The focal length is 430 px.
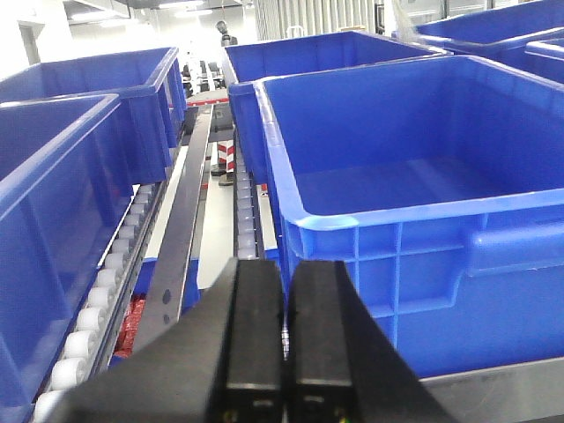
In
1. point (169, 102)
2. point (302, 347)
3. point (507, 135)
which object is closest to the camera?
point (302, 347)

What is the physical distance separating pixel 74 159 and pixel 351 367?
0.483m

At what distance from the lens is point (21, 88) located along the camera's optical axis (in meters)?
0.888

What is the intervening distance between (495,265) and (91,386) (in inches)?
10.30

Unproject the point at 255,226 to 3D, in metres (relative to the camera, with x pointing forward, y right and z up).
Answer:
(0.591, -0.023, -0.048)

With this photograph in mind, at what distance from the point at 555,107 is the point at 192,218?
45.6cm

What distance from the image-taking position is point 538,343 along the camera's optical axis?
333mm

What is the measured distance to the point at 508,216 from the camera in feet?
0.875

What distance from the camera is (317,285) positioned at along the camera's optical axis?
10.2 centimetres

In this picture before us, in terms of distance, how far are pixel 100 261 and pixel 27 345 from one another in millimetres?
189

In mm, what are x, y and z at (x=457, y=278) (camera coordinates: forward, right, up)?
(284, 120, -56)

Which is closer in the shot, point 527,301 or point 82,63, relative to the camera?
point 527,301

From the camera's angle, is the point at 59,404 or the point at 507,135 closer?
the point at 59,404

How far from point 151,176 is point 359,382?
0.738 m

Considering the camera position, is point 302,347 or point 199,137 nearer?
point 302,347

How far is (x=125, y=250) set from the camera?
1.912ft

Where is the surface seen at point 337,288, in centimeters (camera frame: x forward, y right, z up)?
(10.1, 1.5, -2.3)

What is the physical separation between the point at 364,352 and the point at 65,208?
442 millimetres

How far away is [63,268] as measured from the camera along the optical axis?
440 mm

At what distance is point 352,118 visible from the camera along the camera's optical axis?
663 mm

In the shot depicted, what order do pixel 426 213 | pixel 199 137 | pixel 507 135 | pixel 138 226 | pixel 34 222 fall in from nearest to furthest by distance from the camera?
pixel 426 213, pixel 34 222, pixel 507 135, pixel 138 226, pixel 199 137

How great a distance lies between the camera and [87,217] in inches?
20.36

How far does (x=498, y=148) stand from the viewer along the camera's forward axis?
584mm
